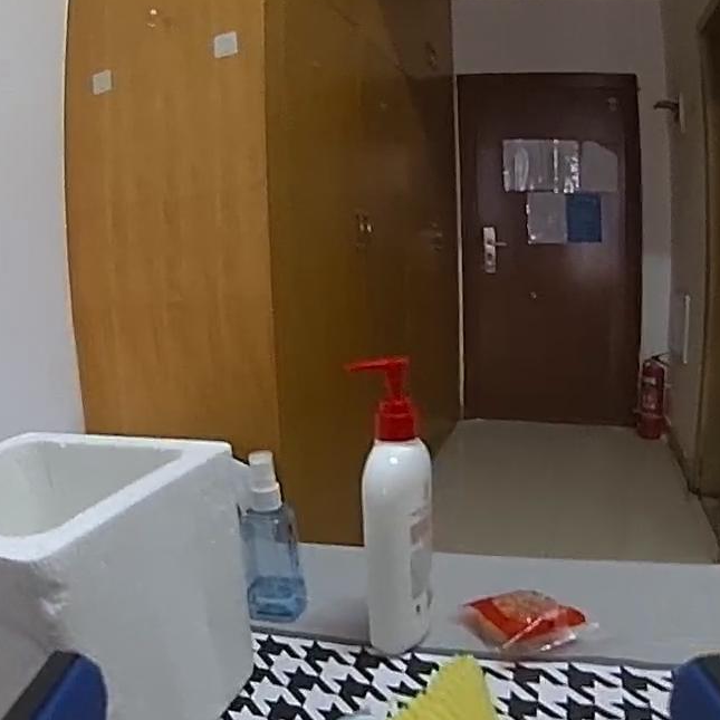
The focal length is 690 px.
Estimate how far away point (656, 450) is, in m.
3.391
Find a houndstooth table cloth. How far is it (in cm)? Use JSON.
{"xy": [610, 708], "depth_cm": 38.9}
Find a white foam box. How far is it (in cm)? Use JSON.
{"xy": [63, 596], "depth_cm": 26.1}
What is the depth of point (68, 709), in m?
0.093
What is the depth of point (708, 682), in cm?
9.3
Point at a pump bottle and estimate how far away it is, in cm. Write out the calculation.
Pixel: (397, 529)
Edges: (362, 508), (432, 503)
Apparent size = sqrt((432 - 362)**2 + (508 - 503)**2) = 70 px
Actual size ~ 4.7 cm
Distance from the camera = focal length * actual size / apparent size = 690 * 4.7 / 70 = 46.3 cm
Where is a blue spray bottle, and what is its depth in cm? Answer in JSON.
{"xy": [271, 540], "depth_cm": 50.2}
